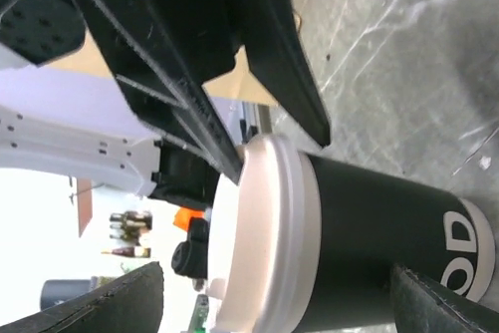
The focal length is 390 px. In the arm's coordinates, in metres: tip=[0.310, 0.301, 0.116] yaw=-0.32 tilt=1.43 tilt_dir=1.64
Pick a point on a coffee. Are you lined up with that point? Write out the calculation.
Coffee: pixel (364, 244)
Where the gripper would land if it went straight down: (277, 270)
Offset right in the picture ≈ 0.019 m
Offset up in the picture ≈ 0.009 m
Picture right, in the arm's axes = (cos(yaw), sin(yaw)) = (cos(-0.32), sin(-0.32)) = (0.949, -0.315)
Picture up, in the arm's axes = (-sin(yaw), cos(yaw)) = (0.315, 0.949)
Move = offset right · picture right + offset up · picture up = 0.019 · (0.949, -0.315) + 0.009 · (0.315, 0.949) = (0.021, 0.003) m
Goal = tip + move = (0.310, 0.301) + (0.021, 0.003) = (0.331, 0.304) m
Length of the move = √(0.021² + 0.003²) = 0.021 m
Lined up (within 0.02 m)? 0.021 ≥ 0.02, so no
